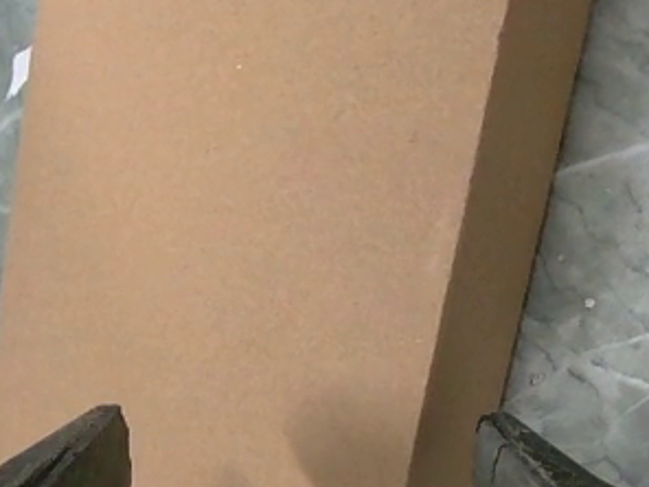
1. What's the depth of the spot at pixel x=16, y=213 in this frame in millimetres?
222 mm
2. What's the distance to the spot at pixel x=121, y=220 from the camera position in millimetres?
196 mm
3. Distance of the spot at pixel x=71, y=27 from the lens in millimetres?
211 mm
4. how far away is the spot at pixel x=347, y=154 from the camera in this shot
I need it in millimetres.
159 mm
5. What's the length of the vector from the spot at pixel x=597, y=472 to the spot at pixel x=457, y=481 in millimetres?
26 mm
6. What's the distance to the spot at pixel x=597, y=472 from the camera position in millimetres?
158 mm
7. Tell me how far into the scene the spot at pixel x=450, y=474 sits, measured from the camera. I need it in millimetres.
159 mm
